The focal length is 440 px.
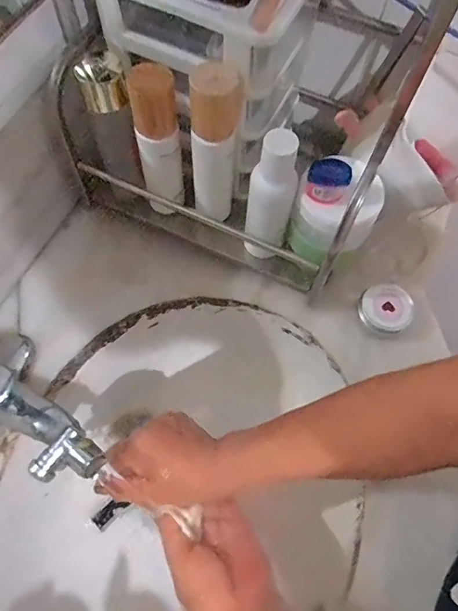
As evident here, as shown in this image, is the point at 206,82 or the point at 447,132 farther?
the point at 447,132

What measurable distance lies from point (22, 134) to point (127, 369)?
299mm

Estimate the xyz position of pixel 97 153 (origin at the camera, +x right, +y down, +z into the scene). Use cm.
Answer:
(-13.5, -15.6, 45.9)

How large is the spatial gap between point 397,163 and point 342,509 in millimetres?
356

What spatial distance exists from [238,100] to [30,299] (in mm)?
309

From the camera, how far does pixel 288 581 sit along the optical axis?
1.538 ft

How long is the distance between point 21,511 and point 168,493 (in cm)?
21.3

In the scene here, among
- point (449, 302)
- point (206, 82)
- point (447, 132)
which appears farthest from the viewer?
point (449, 302)

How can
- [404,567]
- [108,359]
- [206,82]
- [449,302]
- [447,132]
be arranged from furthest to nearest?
[449,302], [108,359], [447,132], [404,567], [206,82]

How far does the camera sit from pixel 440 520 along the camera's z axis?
41.4 cm

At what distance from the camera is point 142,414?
24.74 inches

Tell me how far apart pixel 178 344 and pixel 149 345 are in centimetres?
3.9

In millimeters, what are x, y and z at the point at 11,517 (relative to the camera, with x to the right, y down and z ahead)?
(-241, 235, 492)

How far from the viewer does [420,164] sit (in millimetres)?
387

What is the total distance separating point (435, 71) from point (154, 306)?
0.375 metres

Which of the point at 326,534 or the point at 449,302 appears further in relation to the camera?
the point at 449,302

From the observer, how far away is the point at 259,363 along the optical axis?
572 mm

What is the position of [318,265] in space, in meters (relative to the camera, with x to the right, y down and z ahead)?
(0.087, -0.039, 0.433)

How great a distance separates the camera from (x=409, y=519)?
1.387 feet

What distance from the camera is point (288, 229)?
0.442m

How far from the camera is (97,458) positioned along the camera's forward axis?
0.353m

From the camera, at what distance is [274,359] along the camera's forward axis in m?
0.560
